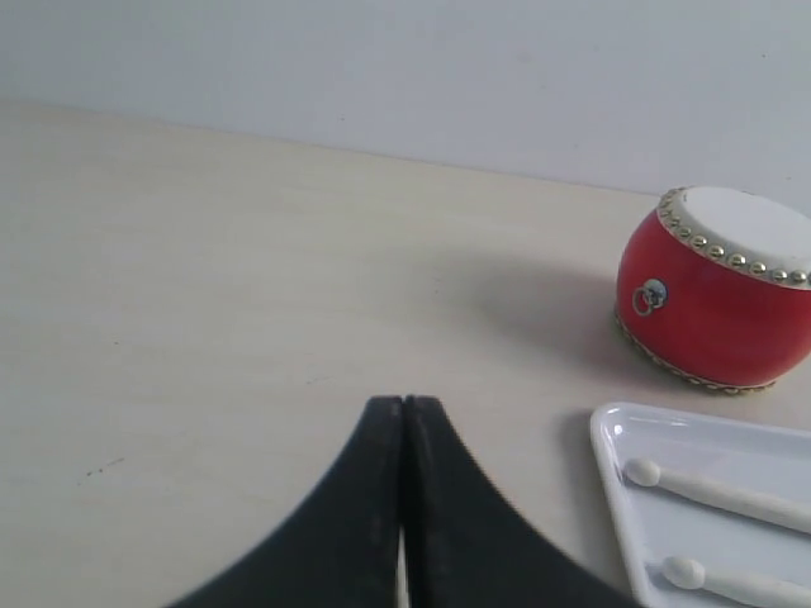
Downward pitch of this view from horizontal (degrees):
35
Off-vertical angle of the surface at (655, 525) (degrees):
89
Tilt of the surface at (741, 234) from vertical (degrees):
88
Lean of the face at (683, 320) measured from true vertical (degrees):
2
